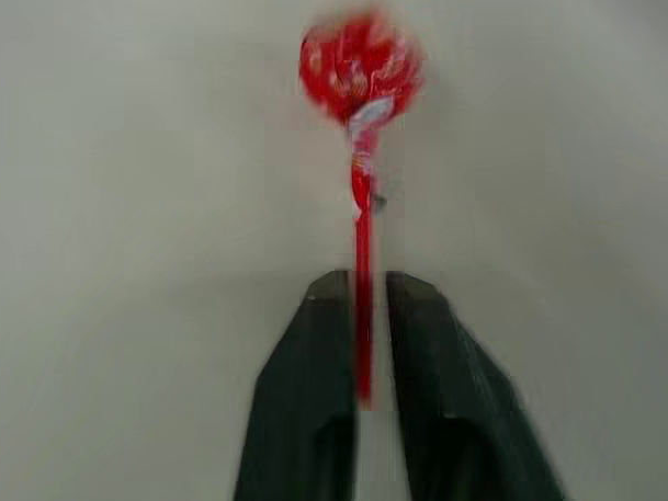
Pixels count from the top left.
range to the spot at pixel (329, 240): 10.6 centimeters.
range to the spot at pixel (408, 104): 10.9 centimeters.
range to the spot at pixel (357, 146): 10.6 centimeters.
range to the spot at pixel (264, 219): 10.7 centimeters.
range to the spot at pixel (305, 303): 7.9 centimeters.
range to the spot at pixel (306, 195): 11.0 centimeters.
